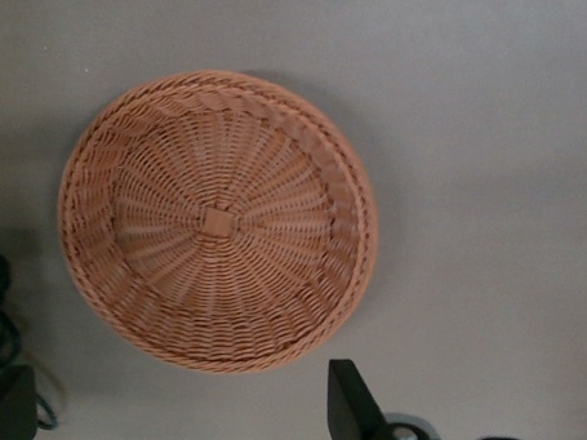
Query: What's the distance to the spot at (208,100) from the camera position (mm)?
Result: About 432 mm.
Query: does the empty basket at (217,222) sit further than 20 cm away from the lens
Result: Yes.
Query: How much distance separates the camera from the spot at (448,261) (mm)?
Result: About 514 mm.
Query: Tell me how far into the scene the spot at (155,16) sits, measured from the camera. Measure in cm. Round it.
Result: Looks like 44 cm.
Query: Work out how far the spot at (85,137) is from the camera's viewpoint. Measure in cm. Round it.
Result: Its depth is about 42 cm.
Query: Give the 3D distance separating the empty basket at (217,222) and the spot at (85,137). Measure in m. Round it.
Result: Estimated: 0.15 m.
